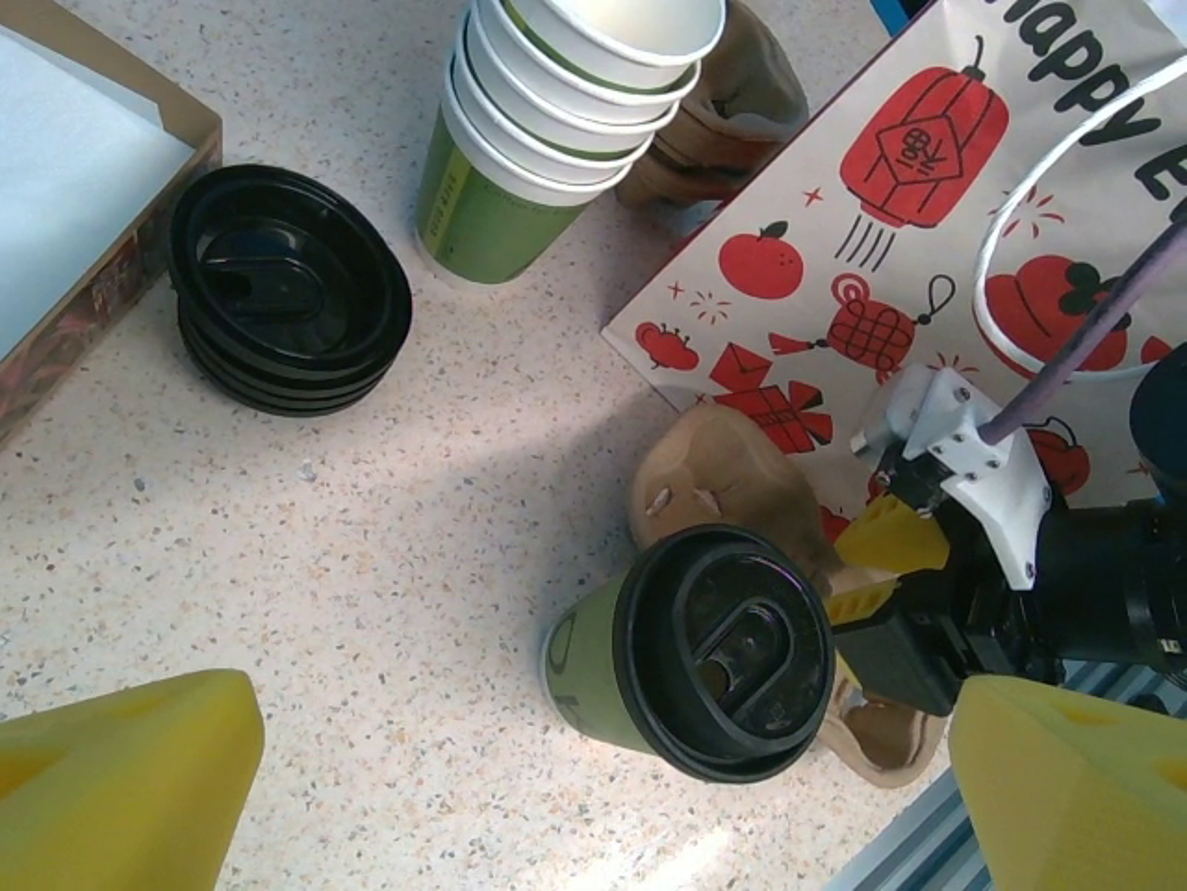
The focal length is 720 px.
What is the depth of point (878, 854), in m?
0.38
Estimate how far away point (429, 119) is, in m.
0.41
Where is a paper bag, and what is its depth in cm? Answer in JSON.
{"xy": [829, 279], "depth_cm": 31.4}
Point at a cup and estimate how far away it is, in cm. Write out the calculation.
Location: (698, 663)
Endpoints: (656, 754), (742, 532)
Apparent size = √((742 - 656)² + (754 - 532)²) = 238 px
Real size ≈ 8.2 cm
Distance = focal length · real size / apparent size = 720 · 8.2 / 238 = 24.8 cm
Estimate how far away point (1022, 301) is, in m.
0.28
